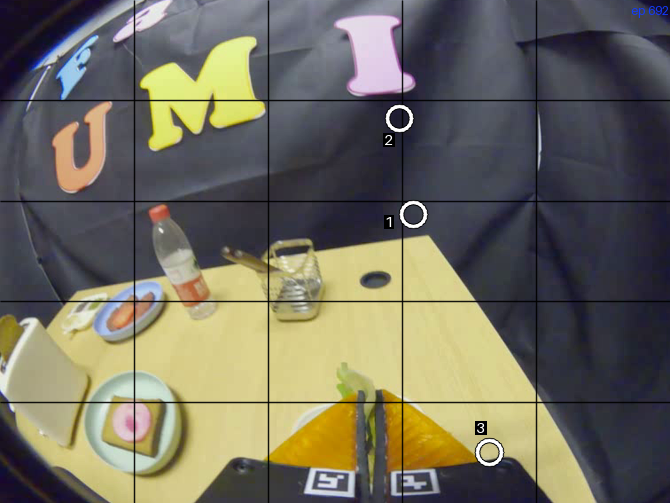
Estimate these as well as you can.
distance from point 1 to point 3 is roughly 68 centimeters
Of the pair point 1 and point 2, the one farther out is point 1.
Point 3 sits 18 centimeters from the camera.
